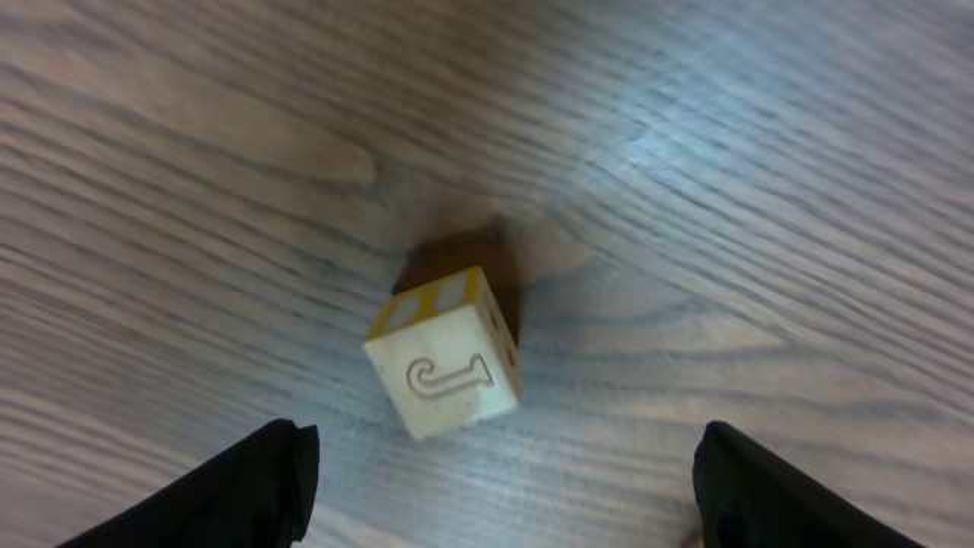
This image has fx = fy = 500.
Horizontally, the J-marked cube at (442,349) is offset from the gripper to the left.
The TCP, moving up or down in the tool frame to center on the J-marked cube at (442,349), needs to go 0.004 meters up.
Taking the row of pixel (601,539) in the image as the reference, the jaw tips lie above it.
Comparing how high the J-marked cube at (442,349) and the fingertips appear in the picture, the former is higher.
